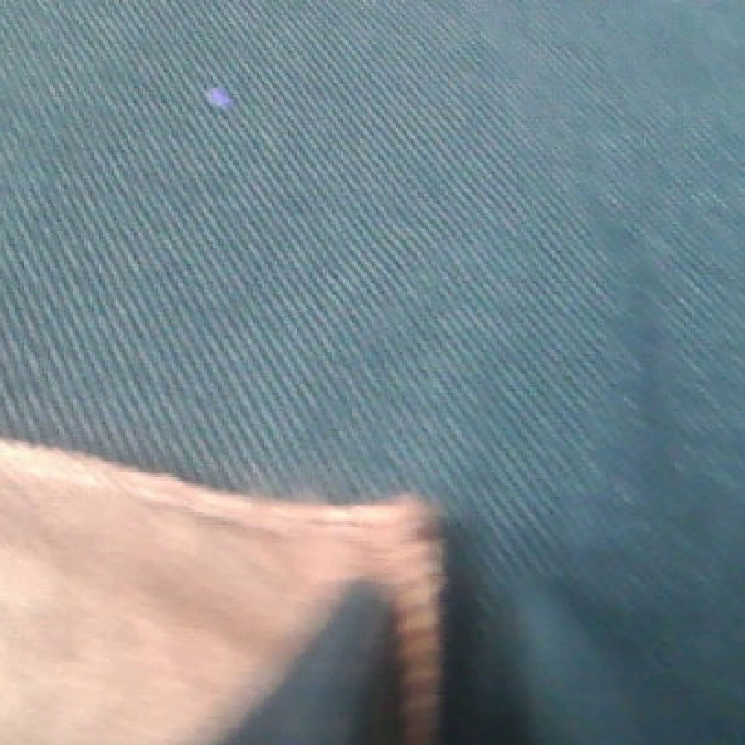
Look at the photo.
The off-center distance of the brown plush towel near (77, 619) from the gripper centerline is 5.7 cm to the left.
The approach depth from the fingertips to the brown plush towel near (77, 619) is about 2.2 cm.
